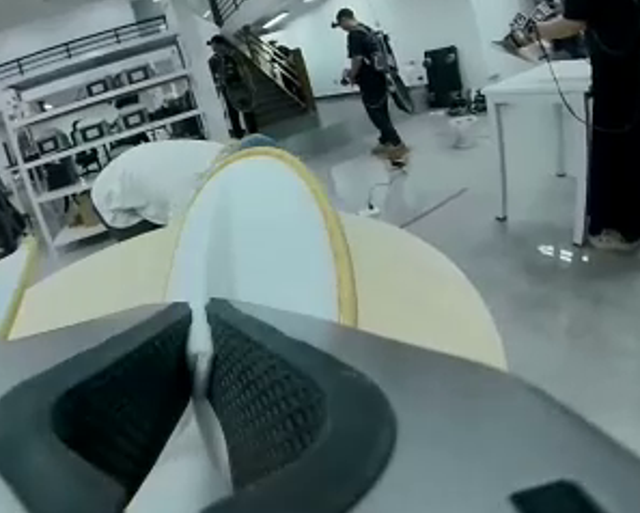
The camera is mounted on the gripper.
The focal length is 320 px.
Query: Which object lies further away from the lens, the point at x=115, y=283 or the point at x=16, y=108?
A) the point at x=115, y=283
B) the point at x=16, y=108
Result: B)
Query: Does the point at x=477, y=167 sit beyond the 4 m mark from the camera?
A) Yes
B) No
Result: B)
Query: hey which is further back, the point at x=466, y=167 or the point at x=371, y=285
A) the point at x=466, y=167
B) the point at x=371, y=285
Result: A)
Query: Please tell me the depth of the point at x=61, y=134 as seen from the camera.
A) 1.1 m
B) 2.5 m
Result: B)
Query: What's the depth to the point at x=419, y=175?
A) 3.1 m
B) 1.4 m
Result: A)
Query: what is distance between the point at x=61, y=134 and the point at x=371, y=285
A) 3.5 m
B) 6.5 m
Result: A)
Query: Judging from the image, how far is the point at x=16, y=108 from the point at x=419, y=175?
A) 14.3 m
B) 4.0 m
C) 7.6 m
D) 2.1 m
Result: B)
